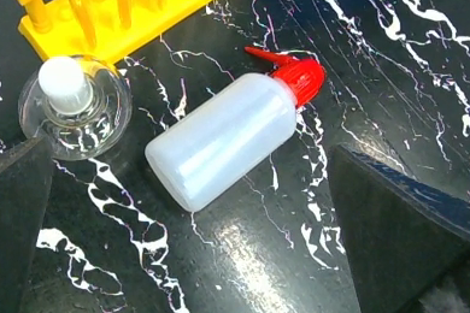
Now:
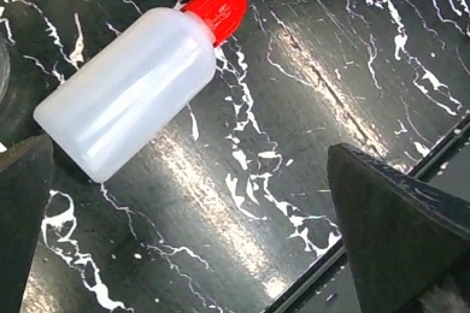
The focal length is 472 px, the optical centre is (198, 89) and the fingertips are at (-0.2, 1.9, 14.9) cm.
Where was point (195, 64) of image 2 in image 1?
[280, 119]
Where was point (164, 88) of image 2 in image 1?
[252, 136]
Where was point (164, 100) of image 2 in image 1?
[251, 147]
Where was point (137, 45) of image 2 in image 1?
[233, 100]
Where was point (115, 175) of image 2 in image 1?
[204, 210]
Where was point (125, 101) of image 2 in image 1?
[219, 144]
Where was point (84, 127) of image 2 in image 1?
[184, 161]
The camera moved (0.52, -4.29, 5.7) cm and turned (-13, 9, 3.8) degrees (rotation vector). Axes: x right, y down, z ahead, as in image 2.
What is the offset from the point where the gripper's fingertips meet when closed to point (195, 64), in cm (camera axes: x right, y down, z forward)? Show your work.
Same point in image 1: (280, 119)
Lens distortion: small
Corrected for the turn = (280, 119) rotated by (13, -9, -3.8) degrees = (204, 8)
Parallax in y = 8 - 64 = -56 px
Pixels from centre = 8 - 89 = -81 px
Depth = (focal length × move down - pixels from centre × move ahead) / parallax = (472 × (-4.29) - (-81) × 5.7) / (-56) = (-2024.88 - (-461.7)) / (-56) = -1563.18 / (-56) = 27.9 cm
Right of the camera = (x - centre x) × depth / focal length = (195 - 198) × 27.9 / 472 = -0.2 cm
Down from the camera = (y - centre y) × depth / focal length = (64 - 89) × 27.9 / 472 = -1.5 cm
Offset = (right, down, depth) - fingertips = (-0.2, -1.5, 27.9) - (-0.2, 1.9, 14.9) = (0.0, -3.4, 13.0) cm
Between the fingers? no
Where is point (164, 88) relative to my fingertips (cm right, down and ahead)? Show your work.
Same point in image 1: (252, 136)
Lens distortion: small
Corrected for the turn = (252, 136) rotated by (13, -9, -3.8) degrees = (177, 27)
Parallax in y = 27 - 88 = -61 px
Pixels from centre = 27 - 89 = -62 px
Depth = (focal length × move down - pixels from centre × move ahead) / parallax = (472 × (-4.29) - (-62) × 5.7) / (-61) = (-2024.88 - (-353.4)) / (-61) = -1671.48 / (-61) = 27.4 cm
Right of the camera = (x - centre x) × depth / focal length = (164 - 198) × 27.4 / 472 = -2.0 cm
Down from the camera = (y - centre y) × depth / focal length = (88 - 89) × 27.4 / 472 = -0.1 cm
Offset = (right, down, depth) - fingertips = (-2.0, -0.1, 27.4) - (-0.2, 1.9, 14.9) = (-1.8, -2.0, 12.5) cm
Between the fingers? no
